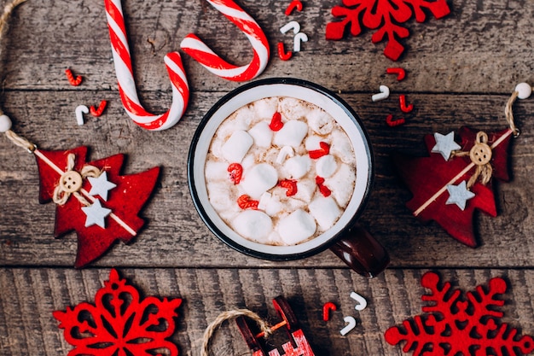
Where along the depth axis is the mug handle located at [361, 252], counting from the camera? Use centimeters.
37 cm
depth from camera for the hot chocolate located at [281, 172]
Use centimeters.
37 cm
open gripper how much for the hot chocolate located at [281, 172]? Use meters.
0.07 m
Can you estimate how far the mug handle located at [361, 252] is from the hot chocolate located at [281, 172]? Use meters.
0.05 m
